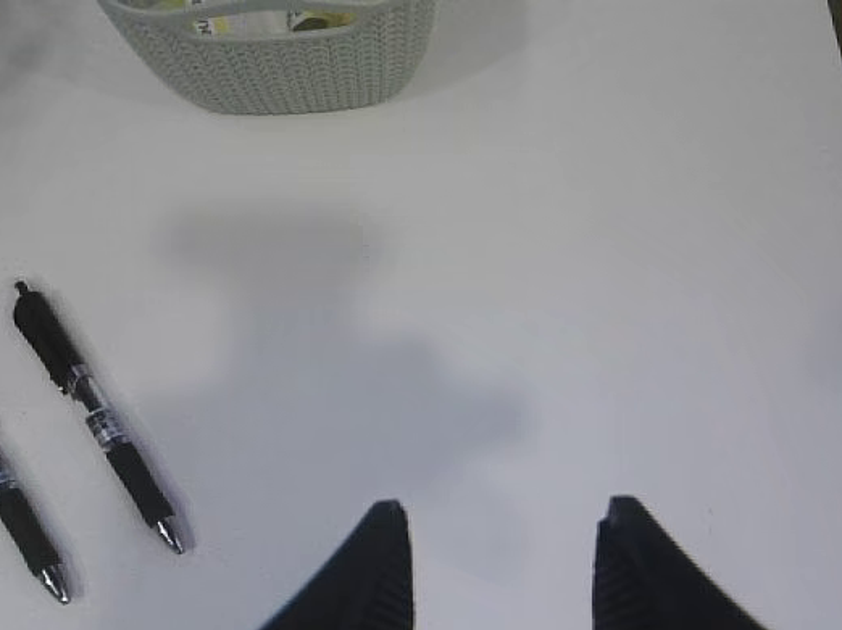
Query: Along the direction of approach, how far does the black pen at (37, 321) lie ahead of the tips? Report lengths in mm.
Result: About 238 mm along the axis.
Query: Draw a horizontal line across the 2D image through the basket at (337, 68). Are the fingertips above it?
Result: No.
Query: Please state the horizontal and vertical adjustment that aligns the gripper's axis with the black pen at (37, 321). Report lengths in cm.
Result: In the end effector's frame, pointing the fingers straight at the black pen at (37, 321) calls for a shift of 20.3 cm left and 6.1 cm down.
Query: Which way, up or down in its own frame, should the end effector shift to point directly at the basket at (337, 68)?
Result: In the tool frame, pointing straight at the basket at (337, 68) requires the gripper to move up.
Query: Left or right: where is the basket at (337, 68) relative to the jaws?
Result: For the basket at (337, 68), it's left.
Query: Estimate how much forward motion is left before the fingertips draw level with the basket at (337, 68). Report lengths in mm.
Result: 289 mm more.
